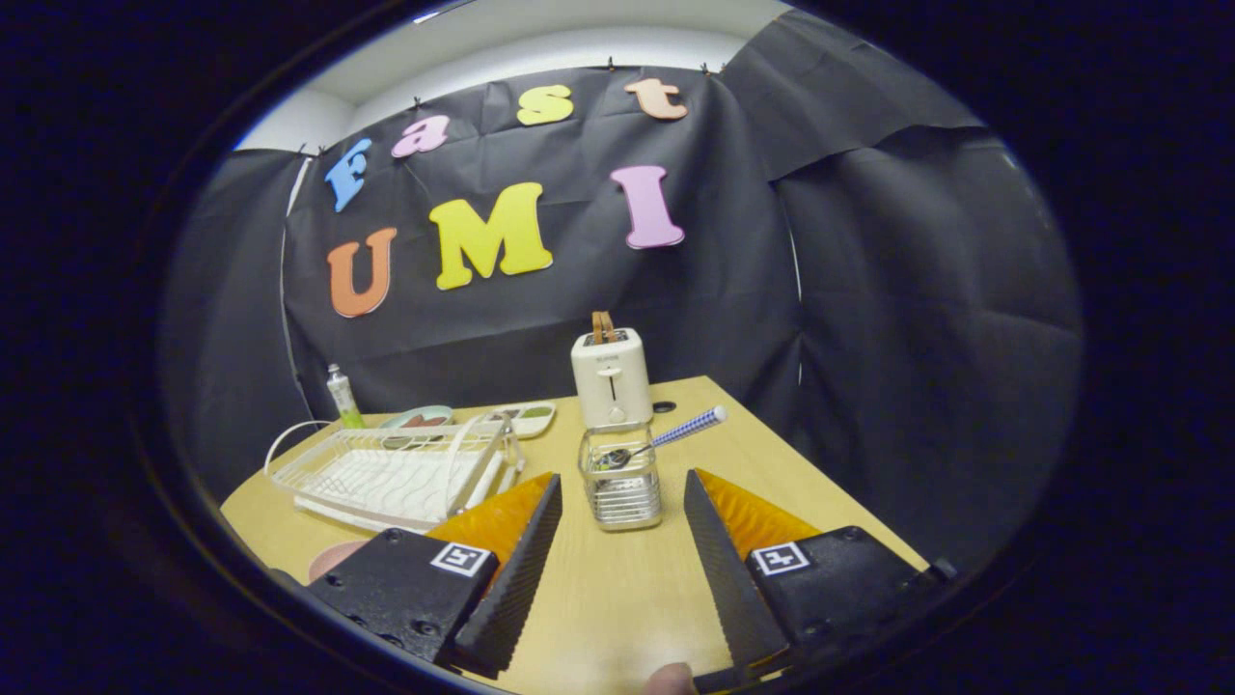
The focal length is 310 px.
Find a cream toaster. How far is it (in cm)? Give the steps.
Pixel: (606, 360)
Edge pixels: (576, 383), (646, 372)
Apparent span = sqrt((646 - 576)^2 + (383 - 372)^2) = 71 px
True span ≈ 11.4 cm
Distance = focal length * true span / apparent span = 310 * 11.4 / 71 = 49.8 cm
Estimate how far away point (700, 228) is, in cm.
80.9
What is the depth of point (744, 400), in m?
0.884
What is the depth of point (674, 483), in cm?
33.0
